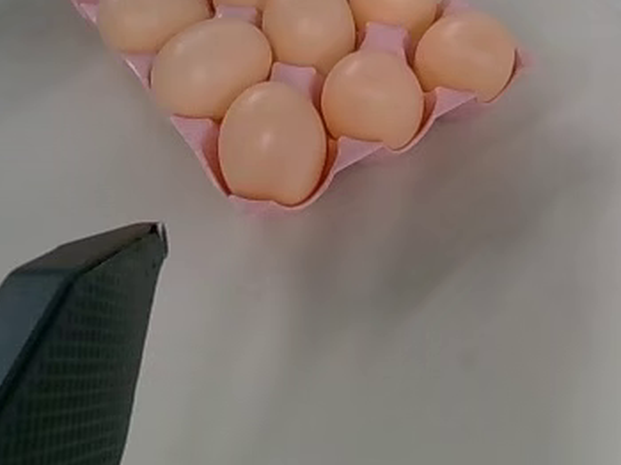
[request] Width of the front-row egg near (274, 139) please.
[reply] Roughly 3.9 cm.
